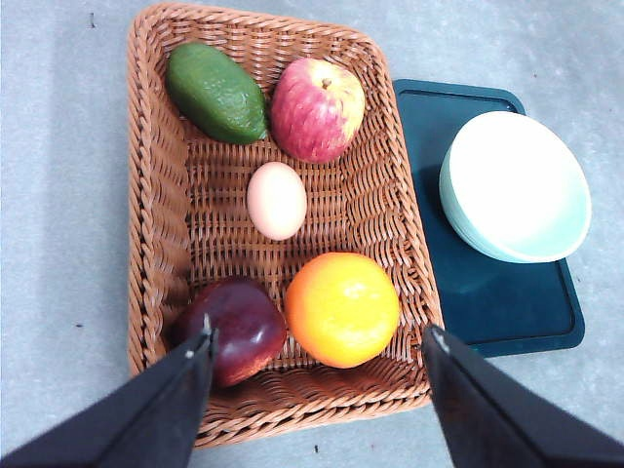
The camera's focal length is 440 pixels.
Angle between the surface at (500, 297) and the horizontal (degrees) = 3
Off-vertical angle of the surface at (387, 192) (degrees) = 27
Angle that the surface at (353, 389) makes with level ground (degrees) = 70
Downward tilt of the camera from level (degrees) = 65
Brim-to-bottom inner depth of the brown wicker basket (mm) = 56
